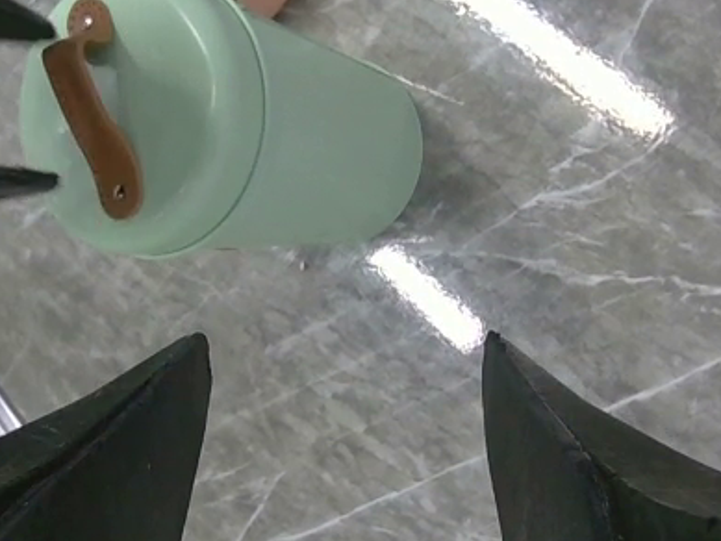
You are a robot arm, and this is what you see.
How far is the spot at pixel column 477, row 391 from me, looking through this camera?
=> 38 cm
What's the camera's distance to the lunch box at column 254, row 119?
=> 25 cm
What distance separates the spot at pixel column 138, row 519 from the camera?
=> 11 cm
